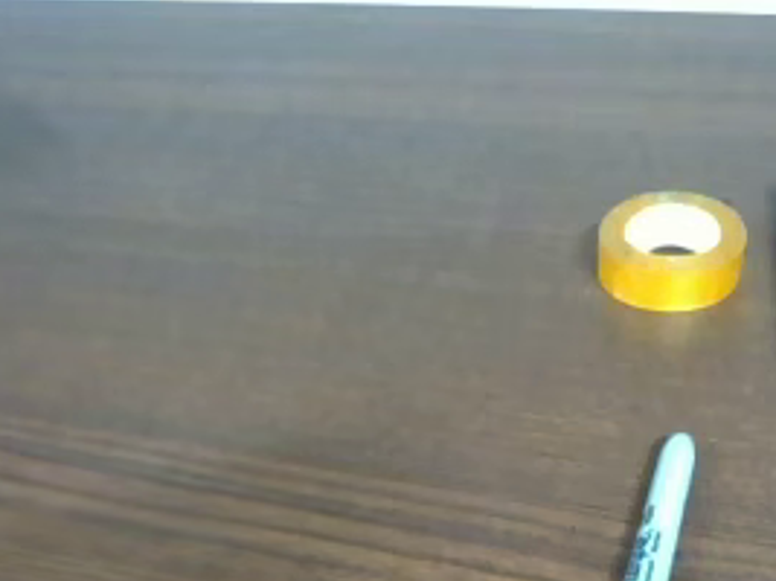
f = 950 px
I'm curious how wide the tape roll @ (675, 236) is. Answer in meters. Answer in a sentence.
From the image, the width of the tape roll @ (675, 236) is estimated at 0.052 meters.

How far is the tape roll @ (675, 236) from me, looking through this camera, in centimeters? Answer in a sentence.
The estimated depth of the tape roll @ (675, 236) from the camera is 36.2 centimeters.

